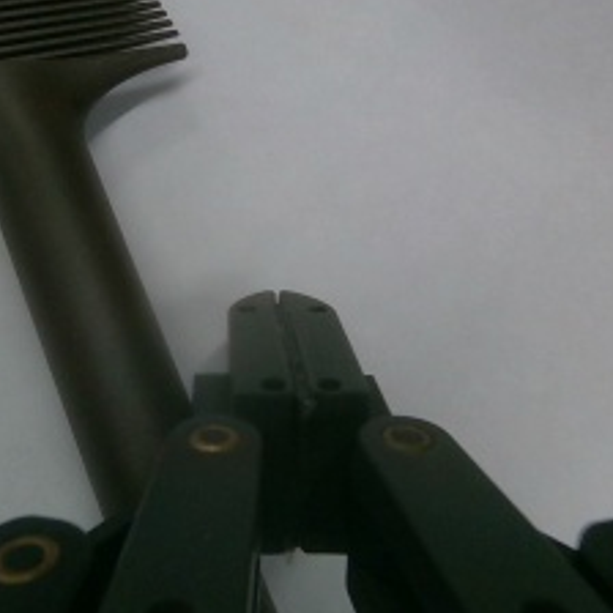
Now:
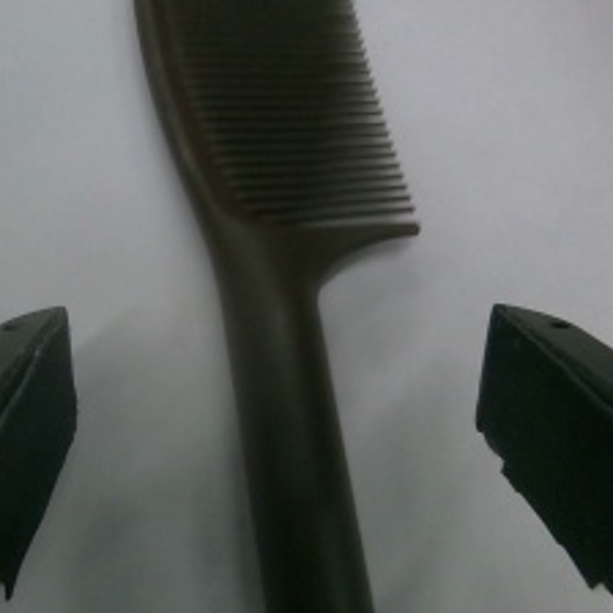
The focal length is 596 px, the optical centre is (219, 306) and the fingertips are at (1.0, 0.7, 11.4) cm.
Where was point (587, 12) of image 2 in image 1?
out of view
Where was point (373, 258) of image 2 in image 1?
[150, 100]
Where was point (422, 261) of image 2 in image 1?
[205, 103]
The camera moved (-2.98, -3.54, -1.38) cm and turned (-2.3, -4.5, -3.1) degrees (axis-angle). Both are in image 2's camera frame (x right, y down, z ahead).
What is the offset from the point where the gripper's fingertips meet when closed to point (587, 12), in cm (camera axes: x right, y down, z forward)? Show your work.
Same point in image 1: out of view, so can't triangulate
Estimated depth ≈ 16.0 cm
Right of the camera ≈ 10.0 cm
Down from the camera ≈ -8.0 cm
Offset = (right, down, depth) − fingertips = (10.0, -8.0, 16.0) − (1.0, 0.7, 11.4) = (9.0, -8.7, 4.6) cm
Between the fingers? no
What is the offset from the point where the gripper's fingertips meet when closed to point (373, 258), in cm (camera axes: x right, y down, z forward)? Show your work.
Same point in image 1: (150, 100)
Lens distortion: small
Without the rotation = (150, 100) rotated by (2.3, 4.5, 3.1) degrees = (208, 72)
Parallax in y = 72 − 258 = -186 px
Pixels from centre = 72 − 306 = -234 px
Depth = (focal length × move down − pixels from centre × move ahead) / parallax = (596 × (-3.54) − (-234) × (-1.38)) / (-186) = (-2109.84 − 322.92) / (-186) = -2432.76 / (-186) = 13.1 cm
Right of the camera = (x − centre x) × depth / focal length = (373 − 219) × 13.1 / 596 = 3.4 cm
Down from the camera = (y − centre y) × depth / focal length = (258 − 306) × 13.1 / 596 = -1.1 cm
Offset = (right, down, depth) − fingertips = (3.4, -1.1, 13.1) − (1.0, 0.7, 11.4) = (2.4, -1.8, 1.7) cm
Between the fingers? no
